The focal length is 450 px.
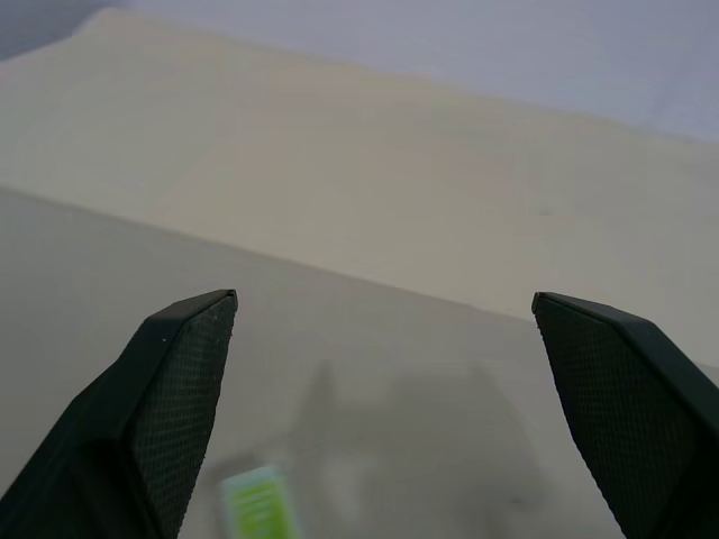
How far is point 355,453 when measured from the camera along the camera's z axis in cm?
17.4

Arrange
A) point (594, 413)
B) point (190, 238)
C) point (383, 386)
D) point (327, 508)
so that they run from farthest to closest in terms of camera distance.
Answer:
point (190, 238) → point (383, 386) → point (327, 508) → point (594, 413)

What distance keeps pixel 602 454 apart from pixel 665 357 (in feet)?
0.07

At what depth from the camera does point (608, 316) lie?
0.256 ft

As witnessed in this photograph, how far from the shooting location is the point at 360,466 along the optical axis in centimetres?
17.0

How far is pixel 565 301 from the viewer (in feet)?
0.30

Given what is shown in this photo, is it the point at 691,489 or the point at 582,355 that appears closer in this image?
the point at 691,489

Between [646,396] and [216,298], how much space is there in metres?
0.08

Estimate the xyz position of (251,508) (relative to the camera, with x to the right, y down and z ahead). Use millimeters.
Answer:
(-37, 82, 153)

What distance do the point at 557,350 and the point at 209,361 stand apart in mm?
71

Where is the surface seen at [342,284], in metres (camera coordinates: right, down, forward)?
(-0.009, 0.007, 0.249)

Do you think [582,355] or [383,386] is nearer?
[582,355]

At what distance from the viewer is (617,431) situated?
7.2 centimetres

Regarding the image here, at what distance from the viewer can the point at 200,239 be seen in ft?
0.84

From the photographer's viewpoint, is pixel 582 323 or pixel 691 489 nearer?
pixel 691 489

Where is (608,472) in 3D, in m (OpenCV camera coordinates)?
(0.042, 0.034, 0.074)

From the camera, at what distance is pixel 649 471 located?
0.07m

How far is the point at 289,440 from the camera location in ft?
0.57

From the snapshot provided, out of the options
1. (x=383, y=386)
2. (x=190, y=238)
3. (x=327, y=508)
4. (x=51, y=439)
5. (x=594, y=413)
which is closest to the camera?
(x=51, y=439)

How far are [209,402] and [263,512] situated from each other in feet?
0.30

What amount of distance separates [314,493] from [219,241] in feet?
0.50

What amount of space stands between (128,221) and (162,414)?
0.22 m

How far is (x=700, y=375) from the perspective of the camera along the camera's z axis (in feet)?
0.21
